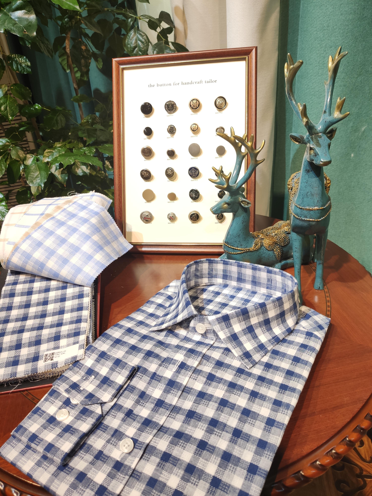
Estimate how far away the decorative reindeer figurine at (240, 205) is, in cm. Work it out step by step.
Opposite edges: (232, 127), (263, 265)
True size ≈ 20.7 cm
Apparent size = √((263 − 232)² + (265 − 127)²) = 141 px
Focal length ≈ 390 px
Distance from the camera = focal length × true size ÷ apparent size = 390 × 20.7 ÷ 141 = 57.3 cm
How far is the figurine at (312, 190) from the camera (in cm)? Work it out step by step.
Opposite edges: (293, 61), (300, 300)
True size ≈ 30.7 cm
Apparent size = √((300 − 293)² + (300 − 61)²) = 239 px
Distance from the camera = focal length × true size ÷ apparent size = 390 × 30.7 ÷ 239 = 50.1 cm
